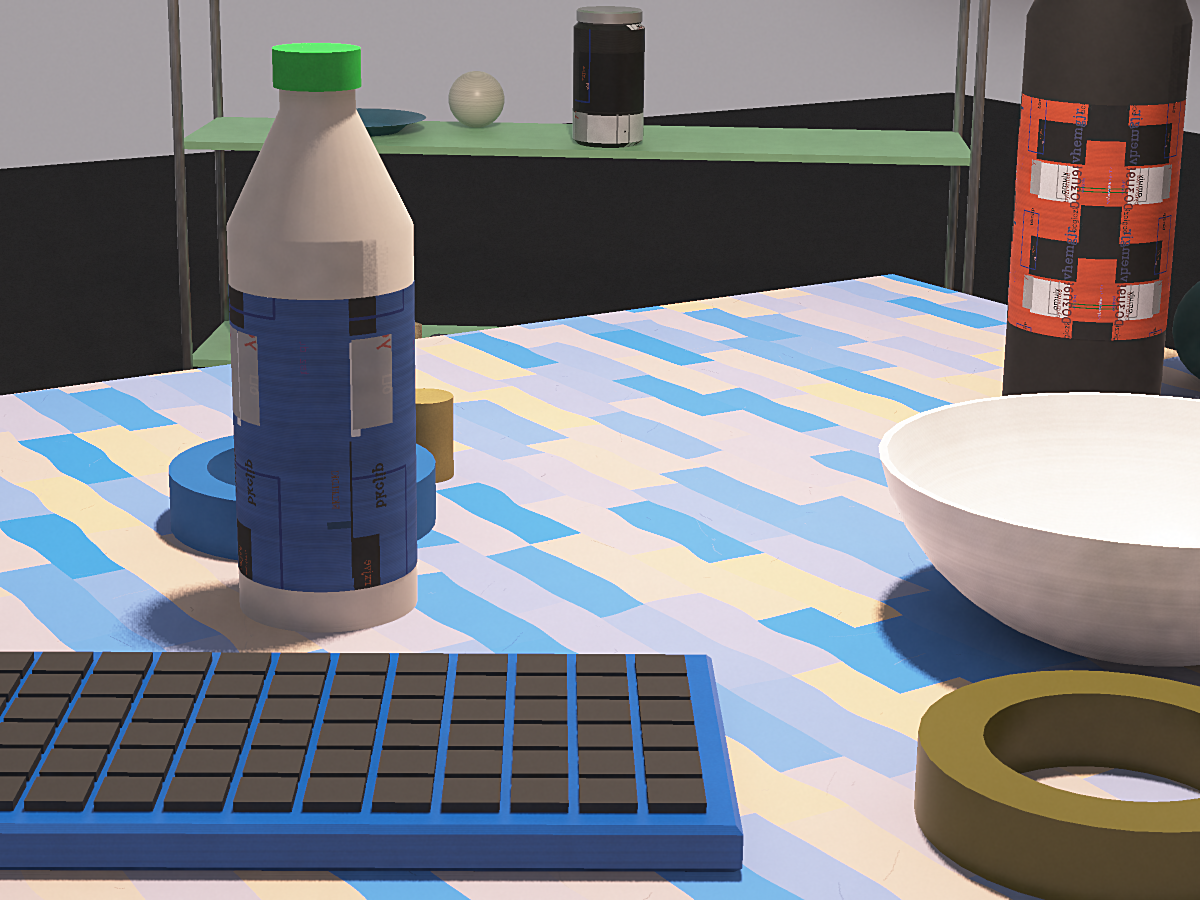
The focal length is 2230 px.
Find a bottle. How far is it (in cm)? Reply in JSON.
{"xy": [323, 362], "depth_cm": 75.5}
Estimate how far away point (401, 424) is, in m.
0.779
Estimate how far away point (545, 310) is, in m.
4.061
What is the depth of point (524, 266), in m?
4.438
